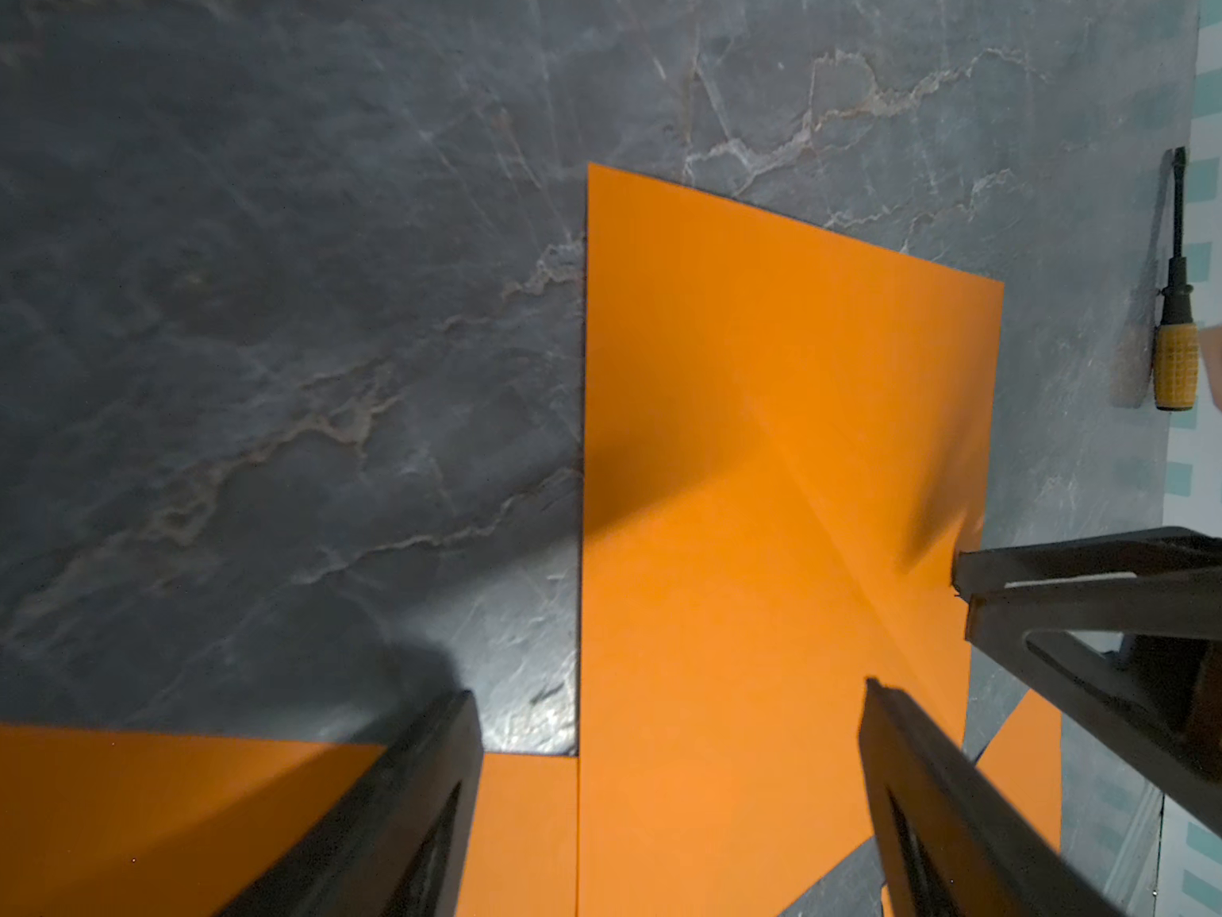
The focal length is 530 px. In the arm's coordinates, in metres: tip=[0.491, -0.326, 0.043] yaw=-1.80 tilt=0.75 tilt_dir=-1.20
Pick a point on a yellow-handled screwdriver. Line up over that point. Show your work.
Yellow-handled screwdriver: at (1175, 346)
Going straight down, the gripper lands at: (593, 670)
Error right in the picture ≈ 0.437 m
Error up in the picture ≈ 0.081 m
Picture right, in the arm's axes = (cos(yaw), sin(yaw)) = (cos(-1.80), sin(-1.80)) = (-0.227, -0.974)
Picture up, in the arm's axes = (-sin(yaw), cos(yaw)) = (0.974, -0.227)
Move = error right × picture right + error up × picture up = 0.437 × (-0.227, -0.974) + 0.081 × (0.974, -0.227) = (-0.020, -0.444) m
New position = tip + move = (0.491, -0.326) + (-0.020, -0.444) = (0.471, -0.770) m
Length of the move = √((-0.020)² + (-0.444)²) = 0.444 m
Lined up before the move (within 0.02 m)? 0.444 ≥ 0.02, so no
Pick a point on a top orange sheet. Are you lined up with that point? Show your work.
Top orange sheet: at (789, 356)
Going straight down, the gripper lands at: (593, 670)
Error right in the picture ≈ 0.060 m
Error up in the picture ≈ 0.065 m
Picture right, in the arm's axes = (cos(yaw), sin(yaw)) = (cos(-1.80), sin(-1.80)) = (-0.227, -0.974)
Picture up, in the arm's axes = (-sin(yaw), cos(yaw)) = (0.974, -0.227)
Move = error right × picture right + error up × picture up = 0.060 × (-0.227, -0.974) + 0.065 × (0.974, -0.227) = (0.050, -0.073) m
New position = tip + move = (0.491, -0.326) + (0.050, -0.073) = (0.541, -0.399) m
Length of the move = √(0.050² + (-0.073)²) = 0.088 m
Lined up (within 0.02 m)? 0.088 ≥ 0.02, so no
